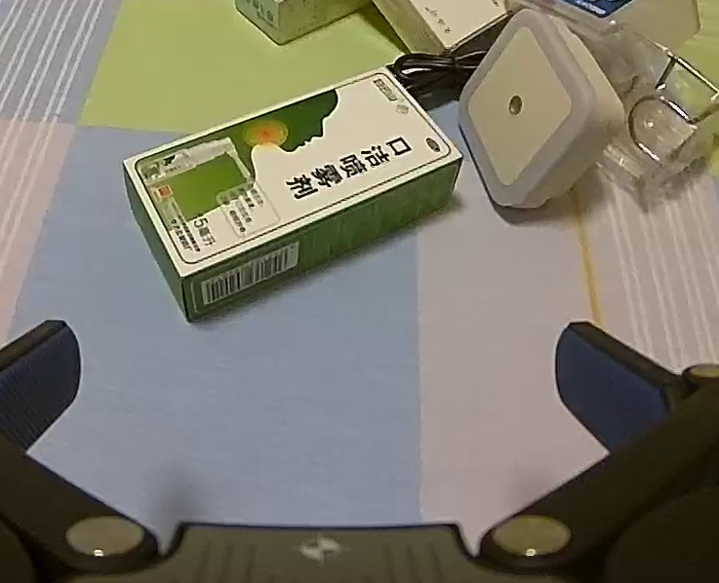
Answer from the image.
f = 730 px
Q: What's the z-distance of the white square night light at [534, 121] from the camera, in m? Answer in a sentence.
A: The distance from the camera to the white square night light at [534, 121] is 0.266 metres.
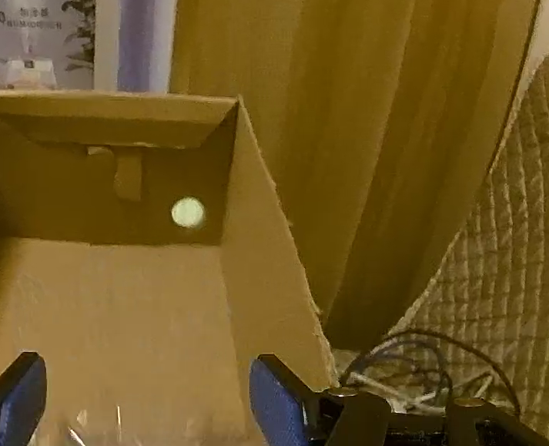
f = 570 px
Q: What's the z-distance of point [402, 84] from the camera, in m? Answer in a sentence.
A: The distance from the camera to point [402, 84] is 0.761 metres.
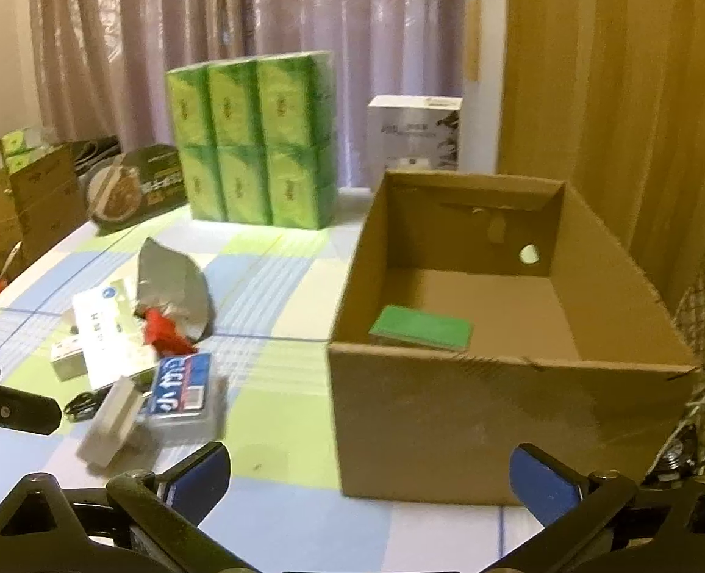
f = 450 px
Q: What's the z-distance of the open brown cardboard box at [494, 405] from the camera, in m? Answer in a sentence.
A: The distance from the camera to the open brown cardboard box at [494, 405] is 0.230 metres.
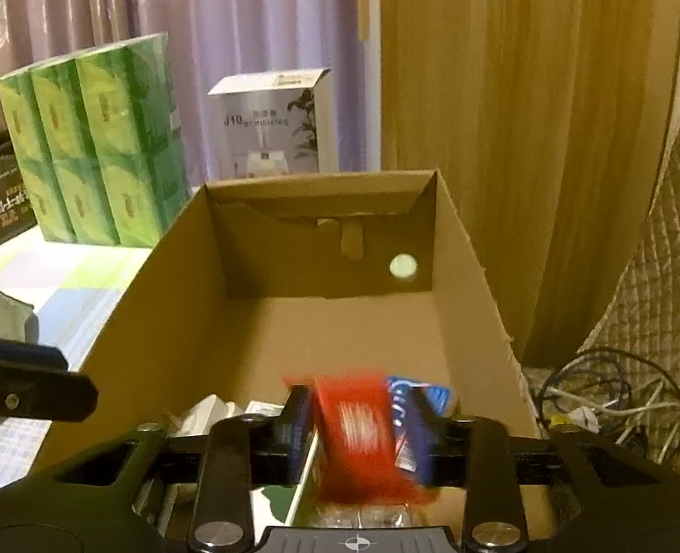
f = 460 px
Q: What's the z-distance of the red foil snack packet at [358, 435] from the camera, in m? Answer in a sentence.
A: The distance from the camera to the red foil snack packet at [358, 435] is 0.128 metres.
